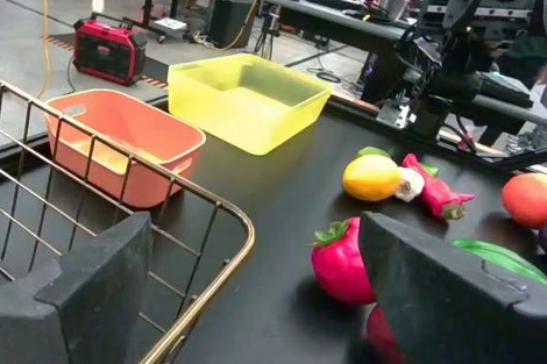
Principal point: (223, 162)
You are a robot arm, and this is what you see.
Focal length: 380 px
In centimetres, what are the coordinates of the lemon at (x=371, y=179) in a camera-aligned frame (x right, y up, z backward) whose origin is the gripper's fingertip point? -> (16.4, -0.2, -33.3)
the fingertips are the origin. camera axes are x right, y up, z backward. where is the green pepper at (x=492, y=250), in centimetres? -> (21.2, -5.4, -19.7)
